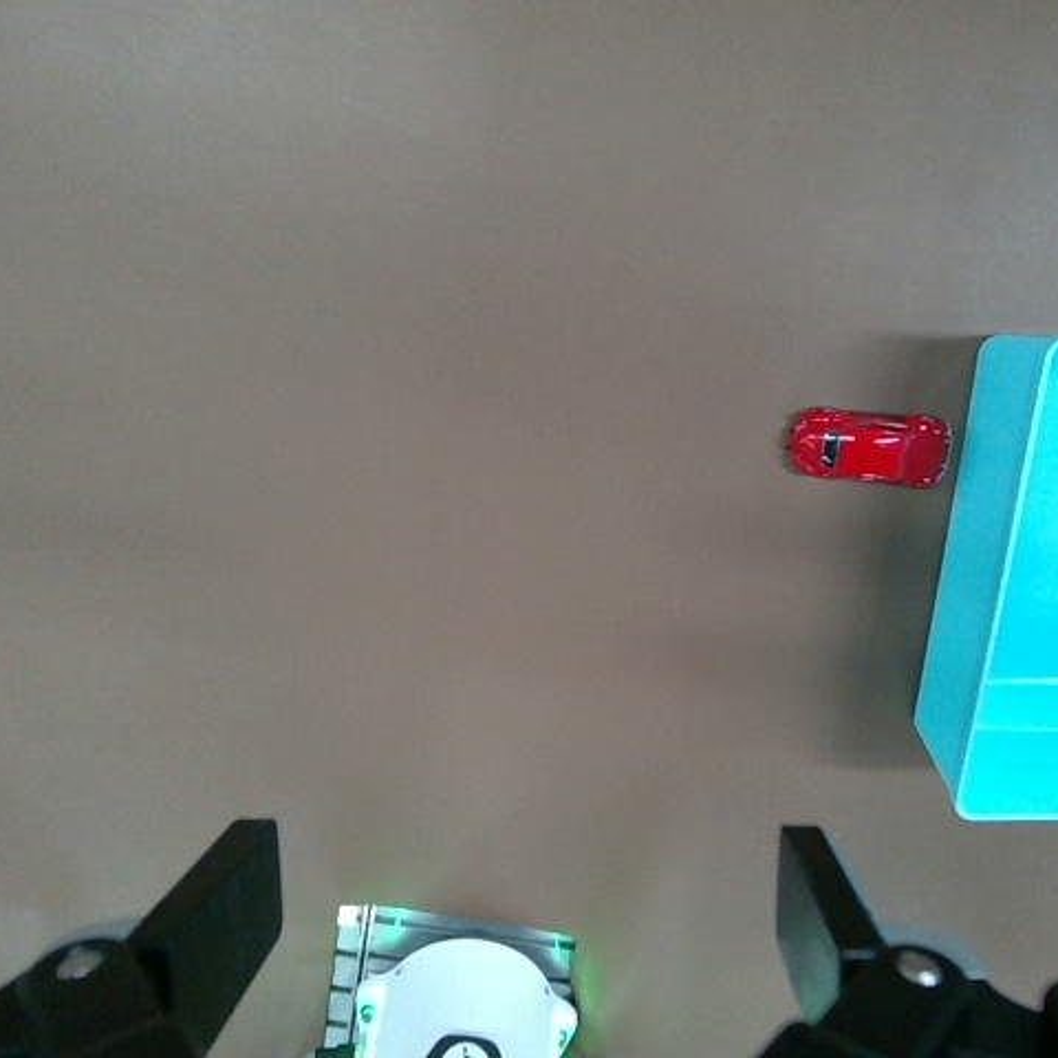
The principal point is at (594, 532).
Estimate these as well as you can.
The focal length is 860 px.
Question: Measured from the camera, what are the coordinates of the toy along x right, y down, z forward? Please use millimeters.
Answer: (182, -55, 562)

